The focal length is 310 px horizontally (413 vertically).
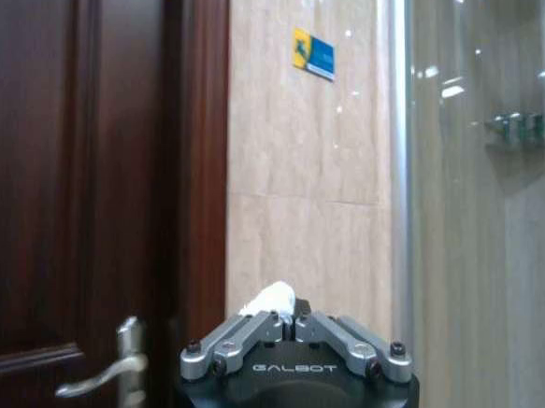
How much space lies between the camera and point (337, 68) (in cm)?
69.7

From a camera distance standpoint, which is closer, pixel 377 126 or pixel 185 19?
pixel 185 19

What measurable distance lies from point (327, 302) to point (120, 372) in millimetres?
399

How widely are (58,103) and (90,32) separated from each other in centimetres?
9.9

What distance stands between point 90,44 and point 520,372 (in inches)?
35.50

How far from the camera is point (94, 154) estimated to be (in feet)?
1.570

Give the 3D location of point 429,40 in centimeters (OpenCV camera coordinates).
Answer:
(40.3, -31.5, 78.4)

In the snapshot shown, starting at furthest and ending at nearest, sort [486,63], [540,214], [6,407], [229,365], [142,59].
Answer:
[486,63], [540,214], [142,59], [6,407], [229,365]

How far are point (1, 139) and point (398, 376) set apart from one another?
530 millimetres

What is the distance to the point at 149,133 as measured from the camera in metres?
0.525

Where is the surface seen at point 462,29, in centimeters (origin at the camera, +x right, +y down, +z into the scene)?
(45.1, -31.1, 72.5)

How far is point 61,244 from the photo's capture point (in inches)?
17.76

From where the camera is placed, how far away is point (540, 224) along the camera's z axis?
58.2 centimetres

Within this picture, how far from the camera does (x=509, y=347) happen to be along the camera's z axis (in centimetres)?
62.5

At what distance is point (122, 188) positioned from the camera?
501 mm

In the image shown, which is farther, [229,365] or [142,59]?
[142,59]

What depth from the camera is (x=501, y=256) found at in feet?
2.181
